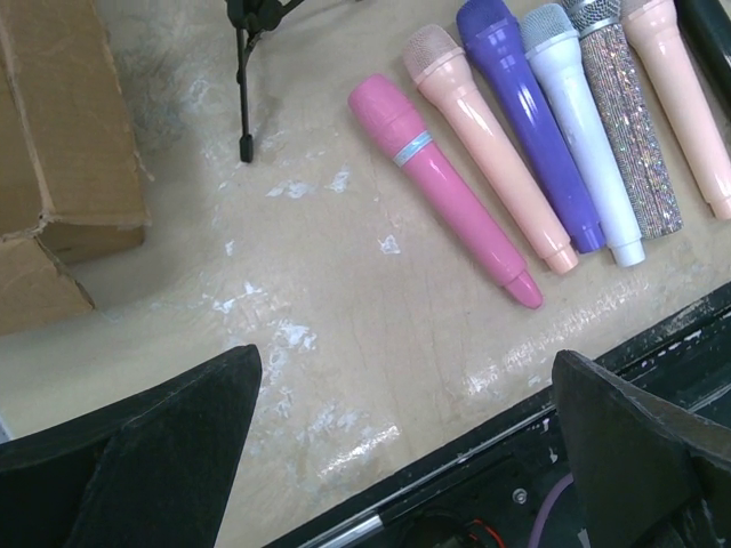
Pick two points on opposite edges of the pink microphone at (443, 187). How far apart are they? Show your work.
Actual size: about 23.4 cm
Edge pixels: (362, 82), (535, 307)
Apparent size = sqrt((535 - 362)^2 + (307 - 82)^2) = 284 px
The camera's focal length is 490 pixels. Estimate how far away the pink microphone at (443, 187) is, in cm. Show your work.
Depth = focal length * actual size / apparent size = 490 * 23.4 / 284 = 40.4 cm
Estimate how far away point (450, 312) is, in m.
0.438
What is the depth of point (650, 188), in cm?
42.9
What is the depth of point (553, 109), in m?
0.427
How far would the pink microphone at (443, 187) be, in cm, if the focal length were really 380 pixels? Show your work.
Depth = focal length * actual size / apparent size = 380 * 23.4 / 284 = 31.3 cm
